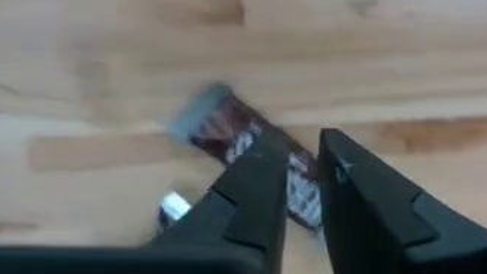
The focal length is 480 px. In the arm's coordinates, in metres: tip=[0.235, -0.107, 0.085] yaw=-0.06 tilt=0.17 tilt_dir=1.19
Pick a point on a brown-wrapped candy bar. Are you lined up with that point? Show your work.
Brown-wrapped candy bar: pixel (228, 128)
Spot straight below the gripper: (274, 71)
Offset right in the picture ~ -0.020 m
Offset up in the picture ~ -0.025 m
Picture right, in the arm's axes = (cos(yaw), sin(yaw)) = (cos(-0.06), sin(-0.06)) = (0.998, -0.060)
Picture up, in the arm's axes = (-sin(yaw), cos(yaw)) = (0.060, 0.998)
Move = offset right * picture right + offset up * picture up = -0.020 * (0.998, -0.060) + (-0.025) * (0.060, 0.998) = (-0.021, -0.024) m
Goal = tip + move = (0.235, -0.107) + (-0.021, -0.024) = (0.214, -0.131) m
Length of the move = sqrt((-0.021)**2 + (-0.024)**2) = 0.032 m
Lined up (within 0.02 m)? 0.032 >= 0.02, so no
